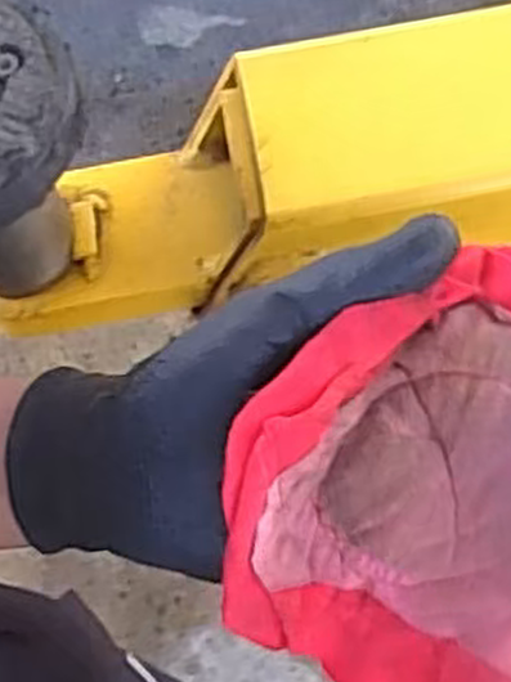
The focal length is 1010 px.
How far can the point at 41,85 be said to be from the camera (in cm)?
39.7

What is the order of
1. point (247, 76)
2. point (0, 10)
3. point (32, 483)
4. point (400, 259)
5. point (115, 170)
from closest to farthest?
point (400, 259) → point (32, 483) → point (0, 10) → point (247, 76) → point (115, 170)

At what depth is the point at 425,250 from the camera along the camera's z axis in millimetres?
305

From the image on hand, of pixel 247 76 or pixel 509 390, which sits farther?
pixel 247 76

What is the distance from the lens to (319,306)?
312 mm

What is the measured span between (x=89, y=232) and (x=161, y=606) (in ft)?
3.572

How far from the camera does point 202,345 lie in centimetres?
32.3

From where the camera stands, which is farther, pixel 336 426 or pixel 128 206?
pixel 128 206

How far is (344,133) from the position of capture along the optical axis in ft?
1.522

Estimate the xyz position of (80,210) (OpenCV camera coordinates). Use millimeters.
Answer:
(-89, -67, 520)

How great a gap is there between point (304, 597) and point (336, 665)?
0.032 meters

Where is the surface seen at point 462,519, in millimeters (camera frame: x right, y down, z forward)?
(68, 58, 328)

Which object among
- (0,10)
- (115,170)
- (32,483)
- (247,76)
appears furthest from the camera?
(115,170)

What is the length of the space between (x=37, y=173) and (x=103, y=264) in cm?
12.6

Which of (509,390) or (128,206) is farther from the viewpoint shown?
(128,206)

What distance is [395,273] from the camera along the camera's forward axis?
1.004 feet

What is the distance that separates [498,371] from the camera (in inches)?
12.85

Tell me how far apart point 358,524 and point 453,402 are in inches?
1.97

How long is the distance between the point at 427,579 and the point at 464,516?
0.025 metres

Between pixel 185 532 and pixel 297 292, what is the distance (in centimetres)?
9.1

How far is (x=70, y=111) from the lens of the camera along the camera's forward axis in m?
0.401

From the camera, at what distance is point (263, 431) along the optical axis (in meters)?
0.302

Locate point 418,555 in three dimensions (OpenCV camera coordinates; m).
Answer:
(0.054, 0.070, 0.331)
